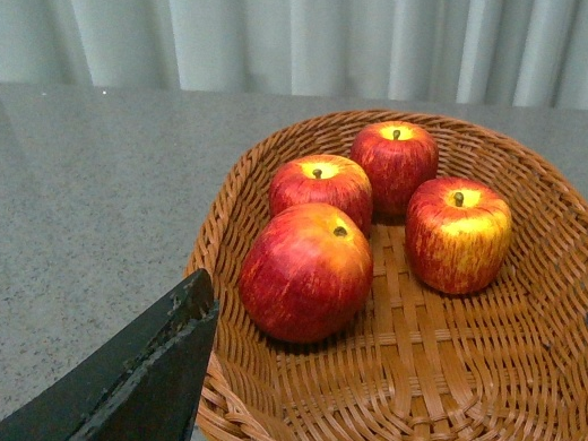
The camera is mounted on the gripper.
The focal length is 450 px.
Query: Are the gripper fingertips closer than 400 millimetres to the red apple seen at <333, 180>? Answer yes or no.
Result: Yes
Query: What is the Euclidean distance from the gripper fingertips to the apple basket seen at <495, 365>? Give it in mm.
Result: 183 millimetres
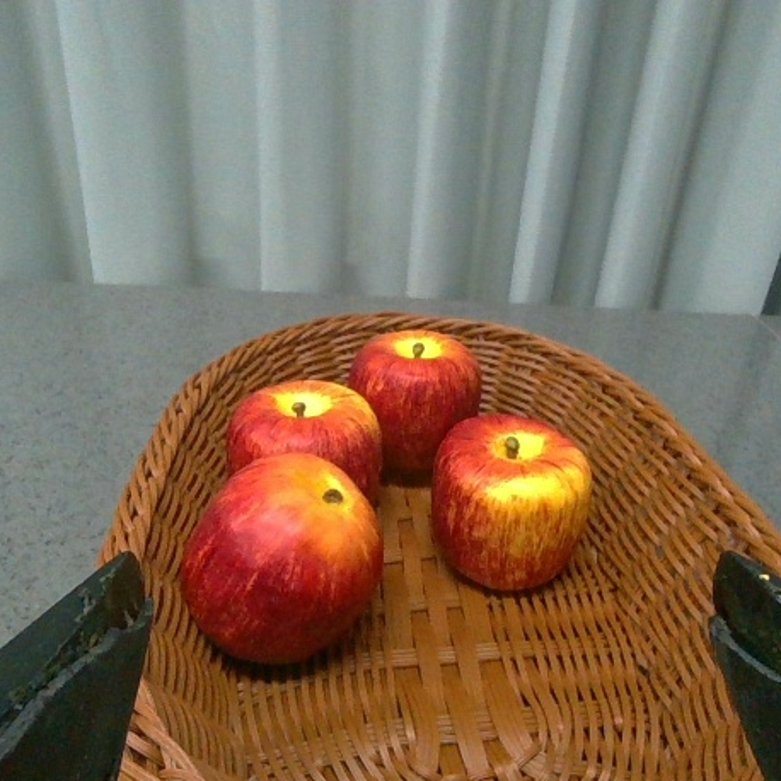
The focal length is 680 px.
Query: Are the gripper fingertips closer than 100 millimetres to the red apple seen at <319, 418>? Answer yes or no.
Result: No
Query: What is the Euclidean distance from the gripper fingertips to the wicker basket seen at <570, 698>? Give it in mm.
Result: 184 millimetres
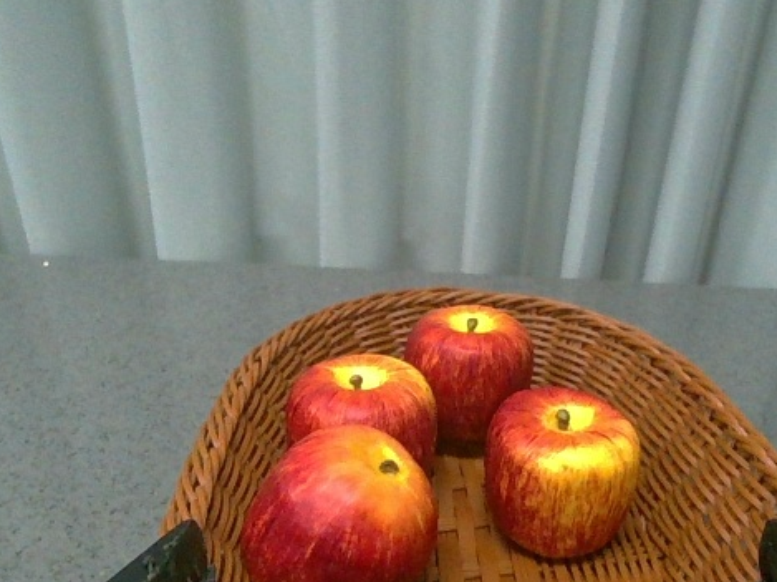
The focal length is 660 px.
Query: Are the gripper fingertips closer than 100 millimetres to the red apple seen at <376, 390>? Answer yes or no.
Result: No
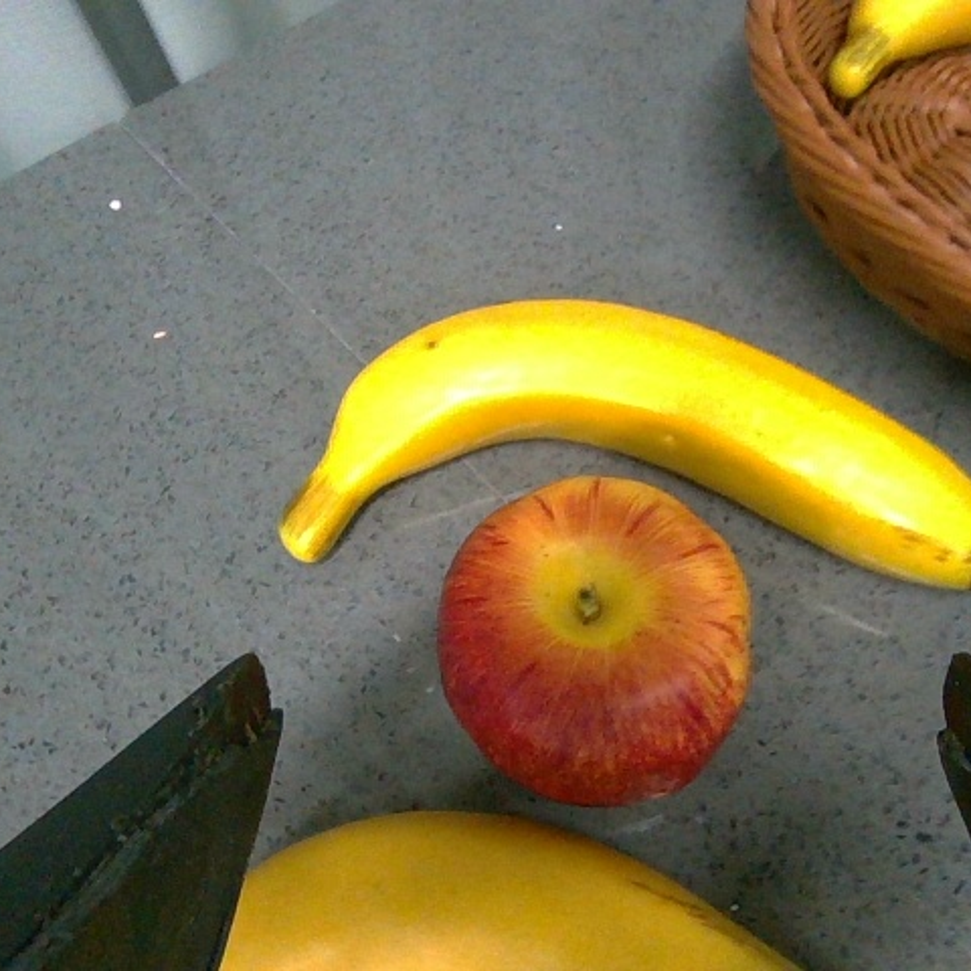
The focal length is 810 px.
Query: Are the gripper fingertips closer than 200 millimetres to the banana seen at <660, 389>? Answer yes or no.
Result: Yes
